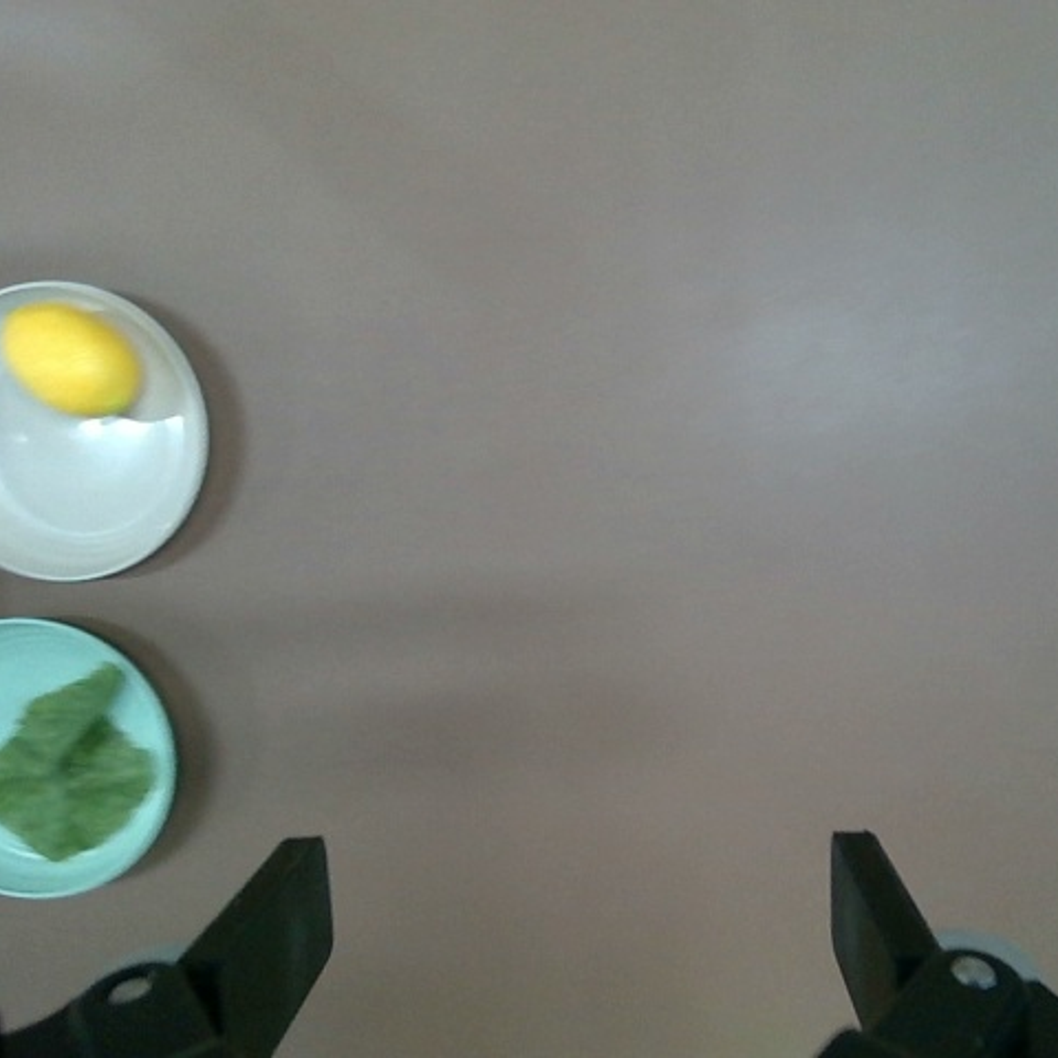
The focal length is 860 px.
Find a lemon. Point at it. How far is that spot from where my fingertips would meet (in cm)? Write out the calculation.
Where the fingertips would meet: at (581, 843), depth ≈ 16.4 cm
Lemon: at (71, 360), depth ≈ 51.0 cm
Forward = object depth − fingertip depth = 51.0 − 16.4 = 34.6 cm
Right of the fingertips ≈ -33.1 cm
Down from the fingertips ≈ -16.4 cm
Total distance = √(forward² + right² + down²) = √(34.6² + (-33.1)² + (-16.4)²) = 50.6 cm
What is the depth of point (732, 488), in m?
0.578
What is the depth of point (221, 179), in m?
0.562
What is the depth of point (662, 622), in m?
0.588
